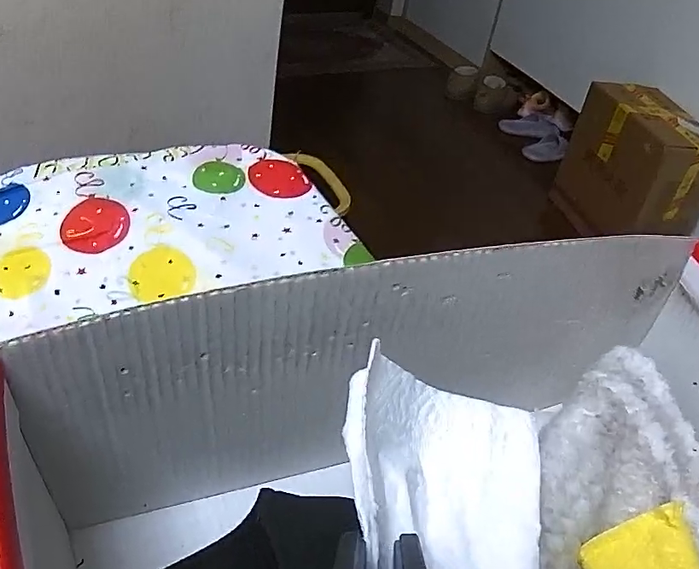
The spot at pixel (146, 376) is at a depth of 19 centimeters.
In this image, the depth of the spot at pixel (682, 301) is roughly 26 centimeters.
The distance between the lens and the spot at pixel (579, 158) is 170 centimeters.
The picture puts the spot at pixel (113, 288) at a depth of 33 centimeters.
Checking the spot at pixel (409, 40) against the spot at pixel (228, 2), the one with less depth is the spot at pixel (228, 2).
